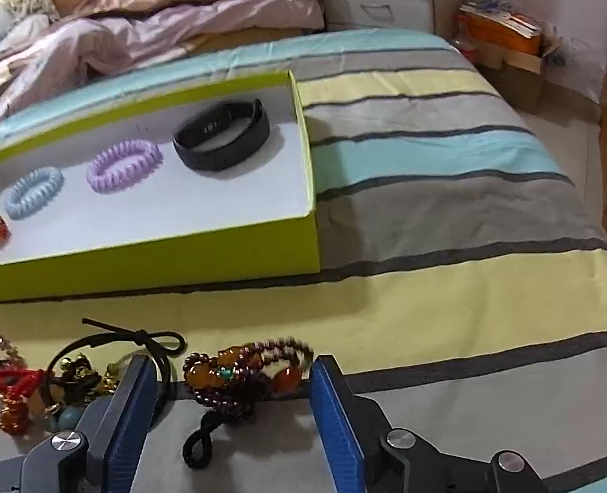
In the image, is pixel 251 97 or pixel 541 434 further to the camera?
pixel 251 97

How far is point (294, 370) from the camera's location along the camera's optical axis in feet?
0.408

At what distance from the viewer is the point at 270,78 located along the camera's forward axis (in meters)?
0.247

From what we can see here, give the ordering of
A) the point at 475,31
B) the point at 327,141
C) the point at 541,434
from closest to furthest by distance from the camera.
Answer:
the point at 541,434, the point at 327,141, the point at 475,31

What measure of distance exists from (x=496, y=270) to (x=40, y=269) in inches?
8.25

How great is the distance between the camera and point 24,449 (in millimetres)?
116

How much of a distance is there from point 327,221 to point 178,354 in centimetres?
9.3

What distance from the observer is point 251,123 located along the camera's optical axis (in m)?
0.229

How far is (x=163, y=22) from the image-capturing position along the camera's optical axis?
84.7 cm

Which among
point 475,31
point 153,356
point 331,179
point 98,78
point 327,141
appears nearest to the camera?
point 153,356

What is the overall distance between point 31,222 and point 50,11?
285.0 centimetres

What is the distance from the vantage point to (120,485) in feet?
0.215

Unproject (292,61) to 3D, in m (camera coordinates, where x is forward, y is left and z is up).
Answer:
(0.336, 0.004, 0.174)

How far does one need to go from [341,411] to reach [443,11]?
1.334 m

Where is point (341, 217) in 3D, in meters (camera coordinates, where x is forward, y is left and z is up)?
(0.189, -0.019, 0.014)

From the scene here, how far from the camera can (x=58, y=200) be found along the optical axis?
0.231 meters

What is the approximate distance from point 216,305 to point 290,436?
0.066 meters

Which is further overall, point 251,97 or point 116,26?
point 116,26

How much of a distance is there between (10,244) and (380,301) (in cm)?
23.4

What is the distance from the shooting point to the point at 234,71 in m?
0.338

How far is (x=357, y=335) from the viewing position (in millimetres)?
146

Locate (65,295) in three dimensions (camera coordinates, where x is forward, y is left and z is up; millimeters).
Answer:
(172, 122, -25)
